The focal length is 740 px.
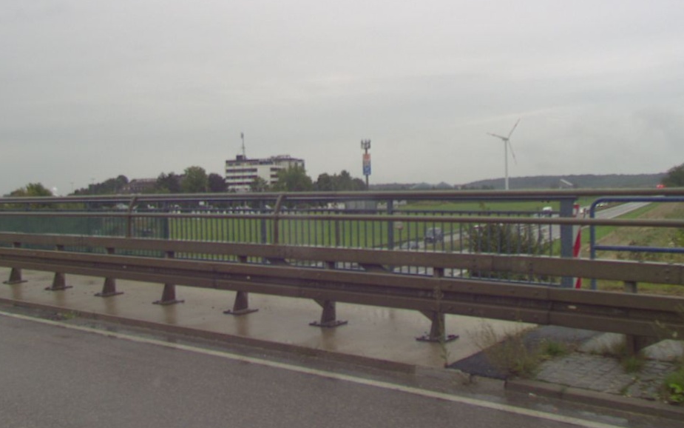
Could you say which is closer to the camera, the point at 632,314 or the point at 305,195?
the point at 632,314

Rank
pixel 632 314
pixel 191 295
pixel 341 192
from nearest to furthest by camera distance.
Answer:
1. pixel 632 314
2. pixel 341 192
3. pixel 191 295

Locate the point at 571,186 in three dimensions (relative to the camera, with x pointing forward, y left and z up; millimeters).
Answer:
(6446, -1946, 234)

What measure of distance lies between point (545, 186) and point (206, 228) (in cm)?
755

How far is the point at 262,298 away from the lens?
942 centimetres

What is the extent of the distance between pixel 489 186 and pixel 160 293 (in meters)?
5.22

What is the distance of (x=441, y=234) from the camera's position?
1005cm

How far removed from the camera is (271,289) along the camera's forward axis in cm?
799

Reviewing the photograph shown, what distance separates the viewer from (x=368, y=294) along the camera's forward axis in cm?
719

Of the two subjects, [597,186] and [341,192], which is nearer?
[597,186]

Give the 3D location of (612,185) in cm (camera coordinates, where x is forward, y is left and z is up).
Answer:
(624, -221, 23)

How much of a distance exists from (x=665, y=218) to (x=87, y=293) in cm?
775

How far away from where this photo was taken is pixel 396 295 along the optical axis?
694cm

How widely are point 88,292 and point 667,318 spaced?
7.84 metres

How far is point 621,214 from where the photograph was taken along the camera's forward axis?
6.04 metres

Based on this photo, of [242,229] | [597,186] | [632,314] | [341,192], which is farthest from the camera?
[242,229]

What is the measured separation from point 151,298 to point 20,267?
2813 mm

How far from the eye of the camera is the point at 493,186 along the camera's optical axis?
22.6 feet

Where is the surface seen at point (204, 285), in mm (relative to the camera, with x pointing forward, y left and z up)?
(8615, 1635, -811)

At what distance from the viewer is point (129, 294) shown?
1022cm

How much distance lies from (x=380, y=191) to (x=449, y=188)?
2.49 ft

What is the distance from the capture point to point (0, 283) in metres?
12.0

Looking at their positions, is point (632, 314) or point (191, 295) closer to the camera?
point (632, 314)
